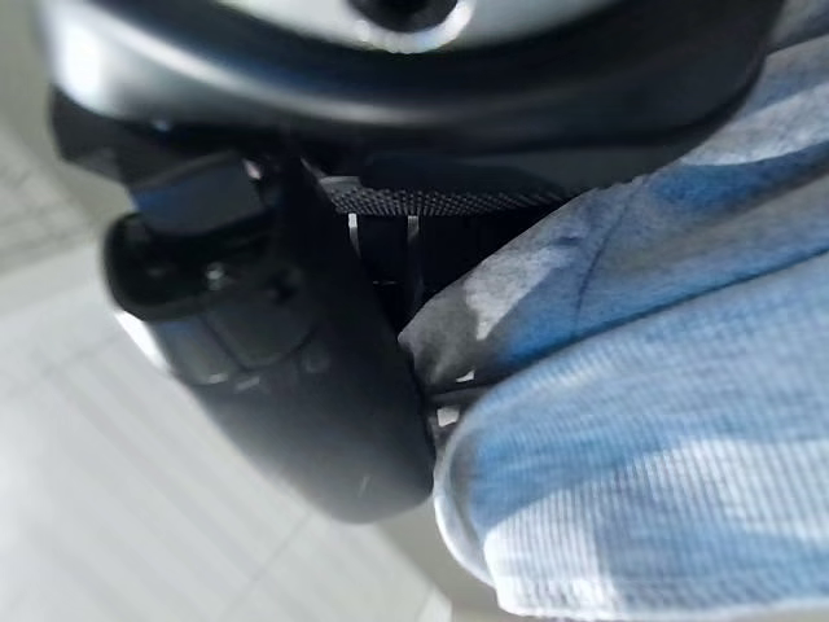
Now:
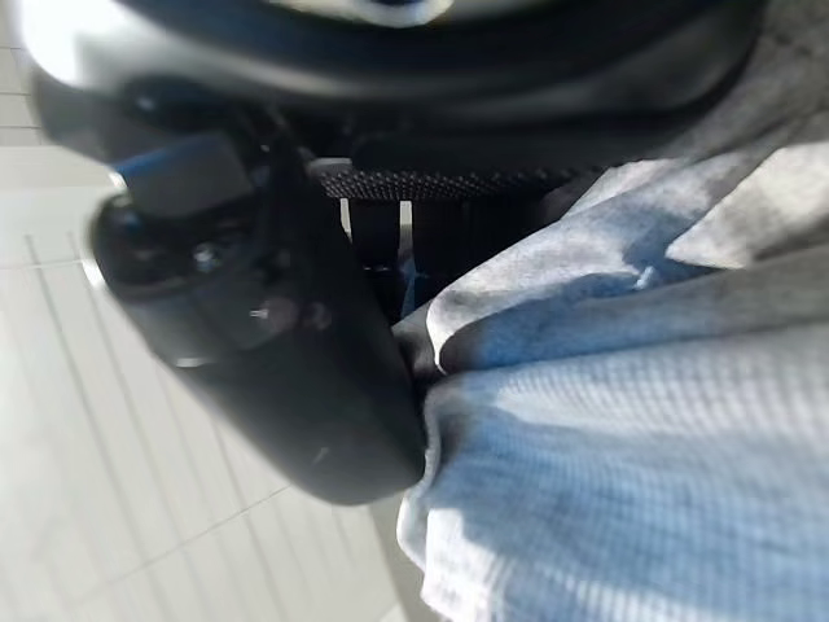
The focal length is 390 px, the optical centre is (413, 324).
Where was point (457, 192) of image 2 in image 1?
on the gripper
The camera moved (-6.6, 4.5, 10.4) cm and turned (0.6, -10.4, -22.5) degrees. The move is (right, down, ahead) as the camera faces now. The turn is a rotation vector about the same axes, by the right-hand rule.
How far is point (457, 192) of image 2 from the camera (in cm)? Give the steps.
Match in image 1: it moves with the camera, so can't triangulate
Estimated depth: about 7.9 cm
